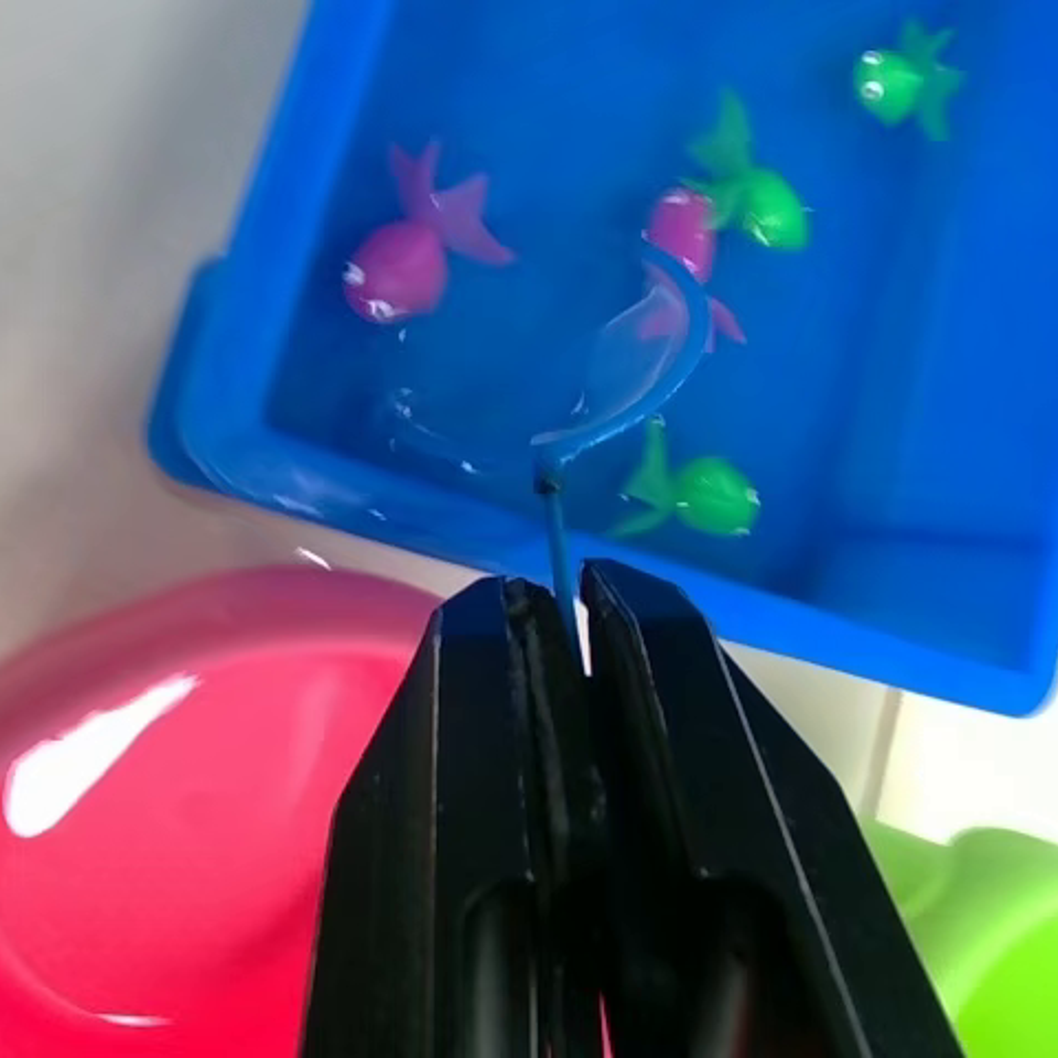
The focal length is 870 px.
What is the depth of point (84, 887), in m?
0.174
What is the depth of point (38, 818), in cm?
16.4
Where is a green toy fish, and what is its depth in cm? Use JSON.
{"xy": [752, 197], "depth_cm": 21.4}
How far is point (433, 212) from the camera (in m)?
0.186
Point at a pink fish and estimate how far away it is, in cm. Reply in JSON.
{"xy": [395, 274], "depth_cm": 17.5}
